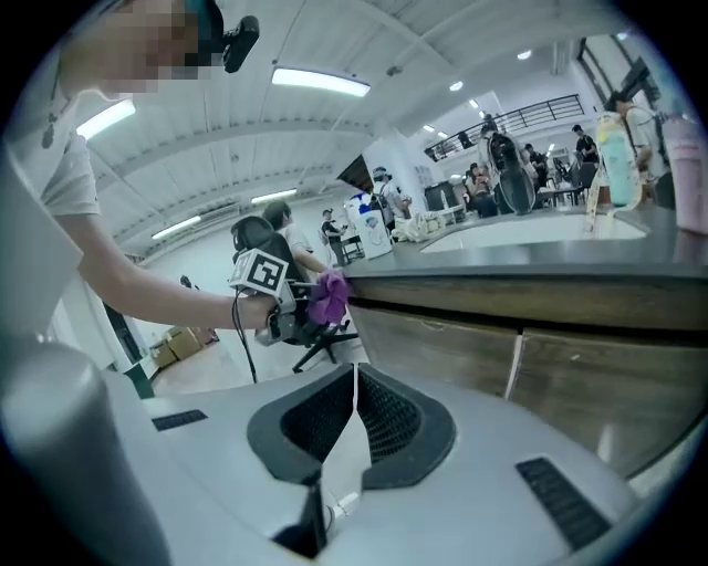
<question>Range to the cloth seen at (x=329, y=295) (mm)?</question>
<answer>About 381 mm from the camera.</answer>
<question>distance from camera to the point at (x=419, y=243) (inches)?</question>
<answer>About 16.2 in.</answer>
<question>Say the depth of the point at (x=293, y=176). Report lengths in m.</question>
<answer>Close to 3.407 m.</answer>
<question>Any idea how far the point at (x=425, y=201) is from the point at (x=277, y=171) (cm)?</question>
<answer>Best guess: 319.1 cm.</answer>
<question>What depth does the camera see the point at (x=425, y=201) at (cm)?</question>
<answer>Looks like 282.4 cm.</answer>
